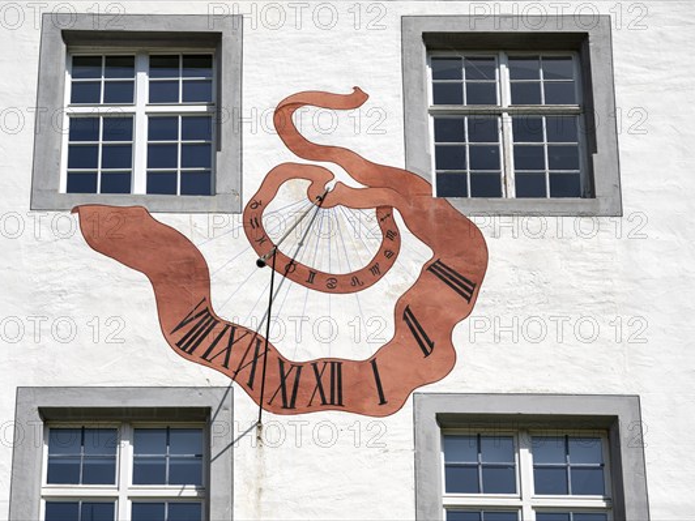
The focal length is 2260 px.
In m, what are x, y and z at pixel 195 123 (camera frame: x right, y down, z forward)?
(-1.08, -0.98, 16.12)

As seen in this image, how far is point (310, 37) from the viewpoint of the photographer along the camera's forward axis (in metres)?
16.2

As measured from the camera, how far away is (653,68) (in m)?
16.1

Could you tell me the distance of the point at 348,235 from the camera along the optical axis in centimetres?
1548

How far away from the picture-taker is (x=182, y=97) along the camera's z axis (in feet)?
53.1

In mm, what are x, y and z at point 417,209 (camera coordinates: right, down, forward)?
(482, -351, 15620)

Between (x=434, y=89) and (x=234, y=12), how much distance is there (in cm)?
154

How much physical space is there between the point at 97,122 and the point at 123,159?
0.37 metres

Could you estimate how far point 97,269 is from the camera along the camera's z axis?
1529 centimetres

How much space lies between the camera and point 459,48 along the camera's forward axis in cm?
1636

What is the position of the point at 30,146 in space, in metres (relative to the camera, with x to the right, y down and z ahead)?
(-2.21, -0.79, 15.75)

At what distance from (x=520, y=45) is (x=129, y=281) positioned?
3406 millimetres

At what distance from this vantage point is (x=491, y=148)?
634 inches

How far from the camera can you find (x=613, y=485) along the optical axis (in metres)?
14.8

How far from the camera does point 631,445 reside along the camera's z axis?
582 inches

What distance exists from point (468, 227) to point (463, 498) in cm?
196

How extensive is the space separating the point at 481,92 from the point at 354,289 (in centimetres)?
197

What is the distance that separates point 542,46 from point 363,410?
10.8 ft
